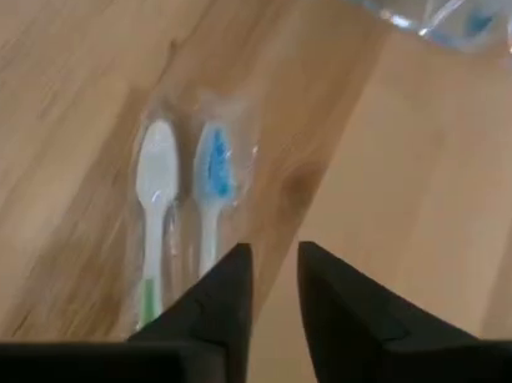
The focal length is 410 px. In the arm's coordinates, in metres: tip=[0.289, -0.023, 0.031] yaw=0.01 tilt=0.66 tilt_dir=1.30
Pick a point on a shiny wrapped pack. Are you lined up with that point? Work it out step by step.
Shiny wrapped pack: pixel (182, 228)
Going straight down, the gripper lands at: (244, 270)
Error right in the image: about -0.024 m
Error up in the image: about 0.014 m
Image right, in the arm's axes = (cos(yaw), sin(yaw)) = (cos(0.01), sin(0.01)) = (1.000, 0.010)
Image up, in the arm's axes = (-sin(yaw), cos(yaw)) = (-0.010, 1.000)
Move = error right * image right + error up * image up = -0.024 * (1.000, 0.010) + 0.014 * (-0.010, 1.000) = (-0.024, 0.014) m
Target = tip + move = (0.289, -0.023) + (-0.024, 0.014) = (0.265, -0.009) m
Distance to move = sqrt((-0.024)^2 + 0.014^2) = 0.028 m
Lined up (within 0.02 m)? 0.028 >= 0.02, so no
